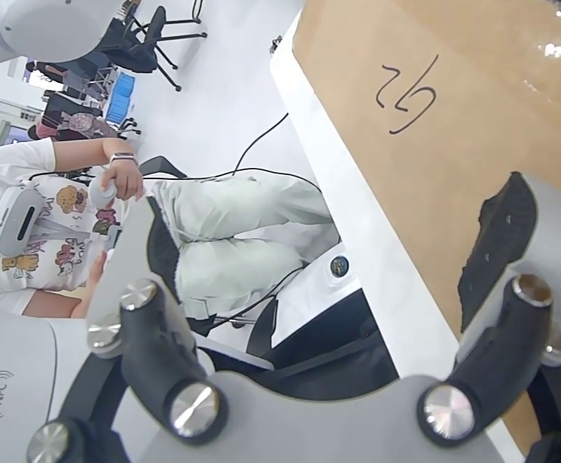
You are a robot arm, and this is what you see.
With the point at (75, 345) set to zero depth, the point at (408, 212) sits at -0.2 m.
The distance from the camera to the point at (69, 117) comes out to 3.3 m.
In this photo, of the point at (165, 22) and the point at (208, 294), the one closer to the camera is the point at (208, 294).
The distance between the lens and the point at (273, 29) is 1.9 m.
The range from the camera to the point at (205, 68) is 2.6 m.
